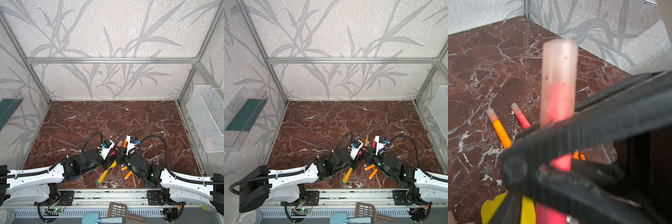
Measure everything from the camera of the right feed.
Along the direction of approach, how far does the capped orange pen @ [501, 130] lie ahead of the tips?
179 millimetres more.
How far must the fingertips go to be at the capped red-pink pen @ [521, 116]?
approx 232 millimetres
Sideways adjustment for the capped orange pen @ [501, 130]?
95 millimetres left or so.
